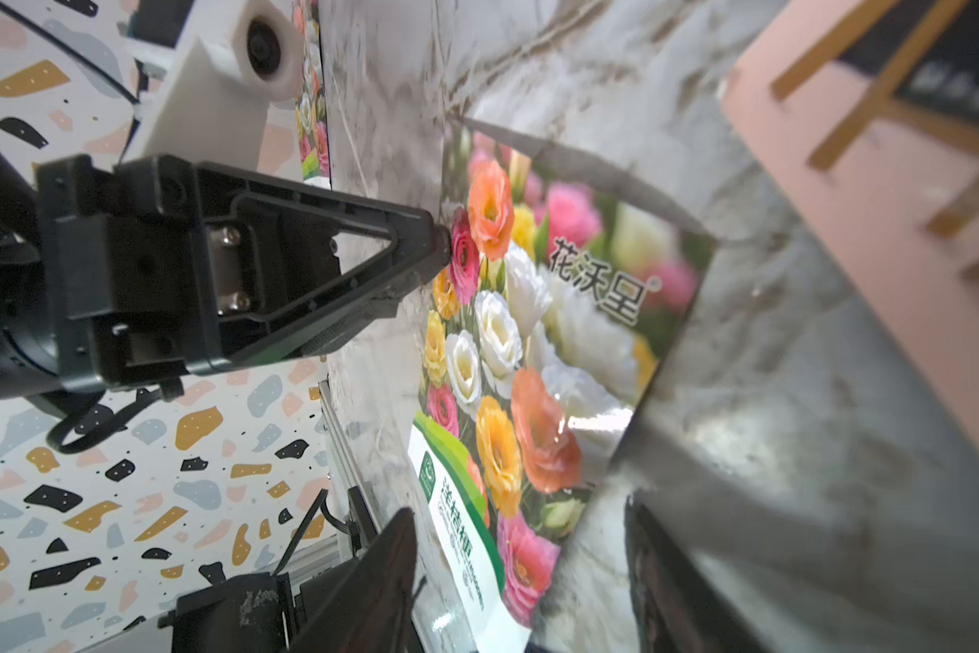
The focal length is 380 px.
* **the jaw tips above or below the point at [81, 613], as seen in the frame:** above
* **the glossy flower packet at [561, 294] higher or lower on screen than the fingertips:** higher
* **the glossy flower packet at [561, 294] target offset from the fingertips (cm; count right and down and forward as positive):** 1.0, -4.6, 2.9
